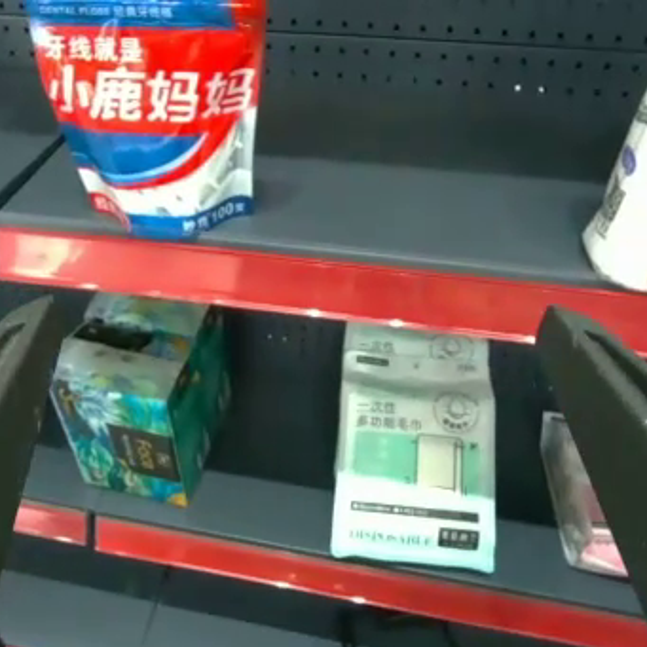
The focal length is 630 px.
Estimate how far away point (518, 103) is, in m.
0.571
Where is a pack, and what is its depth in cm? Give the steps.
Location: (150, 63)
Opposite edges: (57, 119), (255, 119)
Size in the image = 255 - 57 = 198 px
Real size ~ 12.3 cm
Depth = focal length * real size / size in the image = 630 * 12.3 / 198 = 39.1 cm
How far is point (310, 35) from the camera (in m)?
0.574
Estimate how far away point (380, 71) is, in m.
0.584
